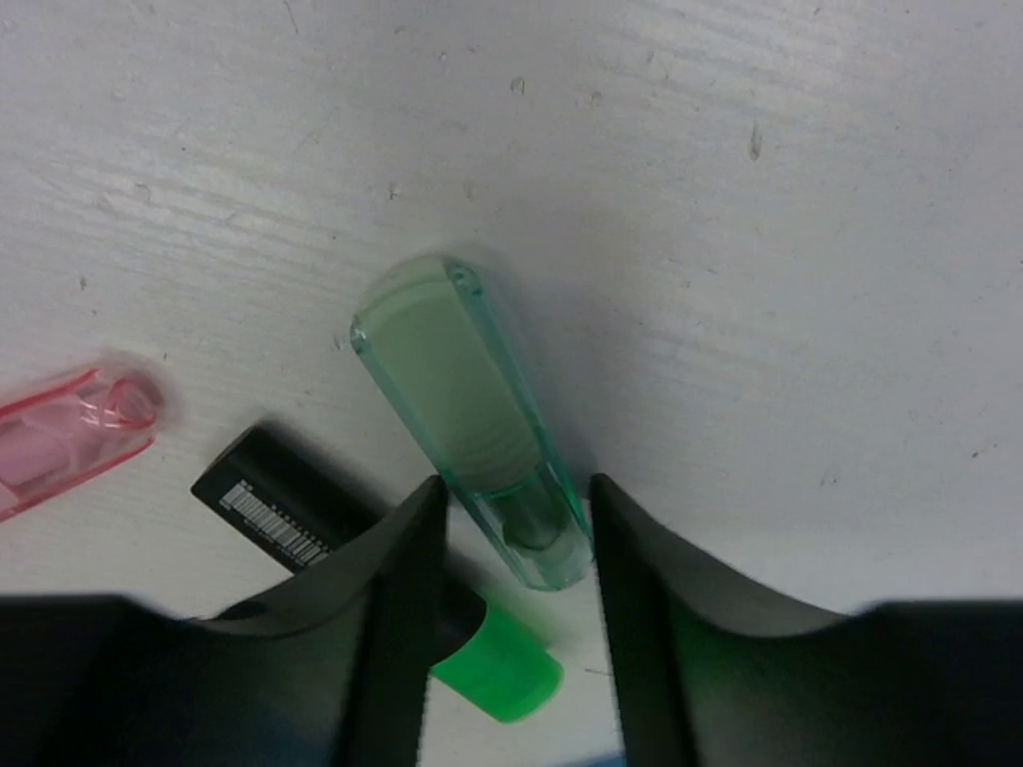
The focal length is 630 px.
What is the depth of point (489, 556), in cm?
16.2
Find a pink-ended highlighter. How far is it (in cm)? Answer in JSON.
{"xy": [83, 422], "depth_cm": 13.2}
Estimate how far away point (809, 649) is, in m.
0.04
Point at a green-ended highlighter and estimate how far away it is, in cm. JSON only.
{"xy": [427, 342], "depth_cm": 12.0}
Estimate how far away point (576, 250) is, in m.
0.12
